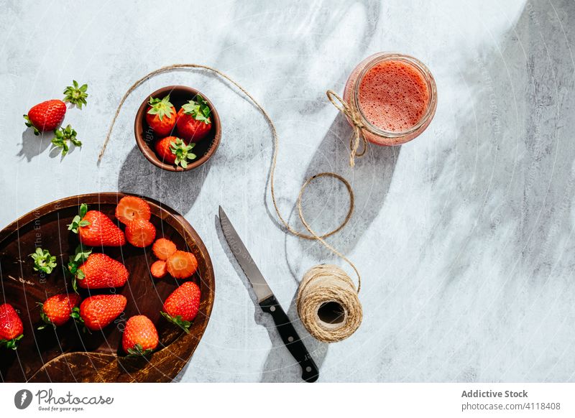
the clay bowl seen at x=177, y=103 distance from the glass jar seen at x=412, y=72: 9.4 inches
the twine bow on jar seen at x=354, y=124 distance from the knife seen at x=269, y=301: 8.2 inches
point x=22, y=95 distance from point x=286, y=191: 11.8 inches
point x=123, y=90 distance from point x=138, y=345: 10.5 inches
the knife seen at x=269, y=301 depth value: 27.8 inches
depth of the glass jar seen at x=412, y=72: 26.0 inches
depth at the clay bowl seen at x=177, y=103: 26.5 inches
